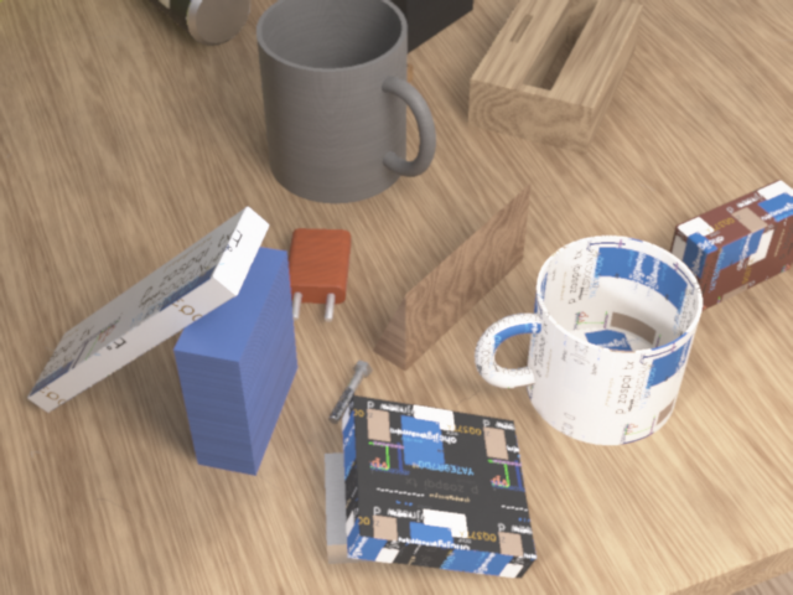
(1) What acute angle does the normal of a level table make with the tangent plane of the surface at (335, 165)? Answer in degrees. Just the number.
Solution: 0
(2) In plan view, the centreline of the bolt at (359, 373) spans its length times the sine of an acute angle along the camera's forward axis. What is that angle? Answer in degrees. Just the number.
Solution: 67
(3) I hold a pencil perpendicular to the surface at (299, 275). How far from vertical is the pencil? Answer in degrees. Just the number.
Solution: 0
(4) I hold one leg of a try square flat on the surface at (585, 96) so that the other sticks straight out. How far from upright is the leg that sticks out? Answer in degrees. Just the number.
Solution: 0
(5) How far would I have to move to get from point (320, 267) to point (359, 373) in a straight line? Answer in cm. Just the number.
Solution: 8
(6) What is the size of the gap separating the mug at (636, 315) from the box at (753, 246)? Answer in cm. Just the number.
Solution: 4
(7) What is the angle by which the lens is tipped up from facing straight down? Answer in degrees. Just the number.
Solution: 44
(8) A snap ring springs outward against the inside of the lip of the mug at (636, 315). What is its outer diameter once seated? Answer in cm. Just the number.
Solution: 8
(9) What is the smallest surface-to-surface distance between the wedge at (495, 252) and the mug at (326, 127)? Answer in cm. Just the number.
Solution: 6
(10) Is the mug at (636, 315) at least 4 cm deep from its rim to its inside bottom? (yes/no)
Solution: yes
